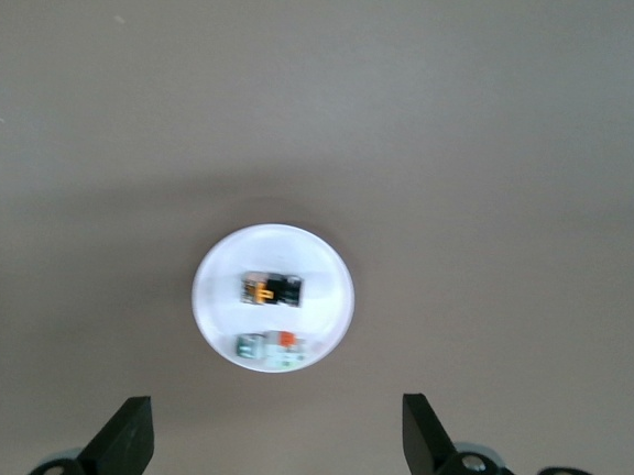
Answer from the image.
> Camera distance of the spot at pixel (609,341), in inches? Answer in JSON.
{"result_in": 22.2}
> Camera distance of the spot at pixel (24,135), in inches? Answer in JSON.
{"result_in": 17.7}
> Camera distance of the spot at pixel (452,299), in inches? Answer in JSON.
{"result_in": 21.0}
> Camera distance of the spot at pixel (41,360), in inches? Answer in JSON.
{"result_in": 20.0}
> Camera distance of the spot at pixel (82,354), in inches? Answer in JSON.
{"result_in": 20.1}
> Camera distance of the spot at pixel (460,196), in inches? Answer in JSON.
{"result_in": 19.8}
